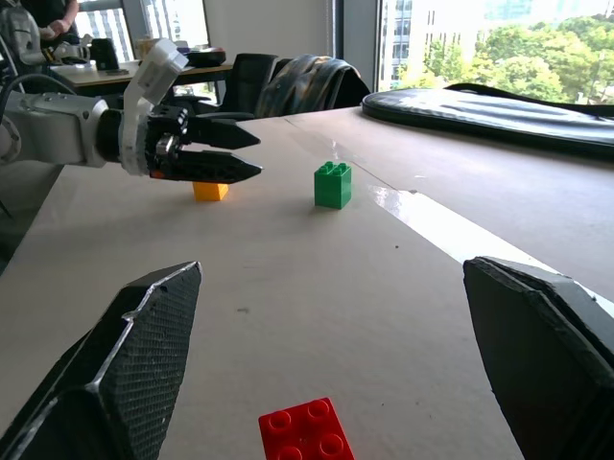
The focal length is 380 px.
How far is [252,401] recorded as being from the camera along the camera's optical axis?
20.1 cm

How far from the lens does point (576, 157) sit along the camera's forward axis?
18.72 inches

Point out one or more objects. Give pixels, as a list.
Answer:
- yellow-orange cube [211,190]

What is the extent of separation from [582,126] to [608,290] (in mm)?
352

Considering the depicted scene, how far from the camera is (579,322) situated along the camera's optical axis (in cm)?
6.4

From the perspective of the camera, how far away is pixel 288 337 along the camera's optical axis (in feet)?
0.783

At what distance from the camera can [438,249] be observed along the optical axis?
1.029ft

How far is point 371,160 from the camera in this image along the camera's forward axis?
515 millimetres

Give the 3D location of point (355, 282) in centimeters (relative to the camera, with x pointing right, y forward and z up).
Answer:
(4.1, 28.4, -3.9)

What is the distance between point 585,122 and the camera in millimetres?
506

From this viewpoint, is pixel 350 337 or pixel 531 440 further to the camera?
pixel 350 337

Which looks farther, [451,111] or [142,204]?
[451,111]

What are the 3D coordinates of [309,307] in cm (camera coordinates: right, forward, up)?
(0.6, 26.3, -5.3)

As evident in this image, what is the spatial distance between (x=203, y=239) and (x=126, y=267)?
71 millimetres

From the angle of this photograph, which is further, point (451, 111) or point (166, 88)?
point (451, 111)

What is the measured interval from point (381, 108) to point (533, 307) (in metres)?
0.684

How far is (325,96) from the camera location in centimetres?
93.7

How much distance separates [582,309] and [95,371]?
8.2cm
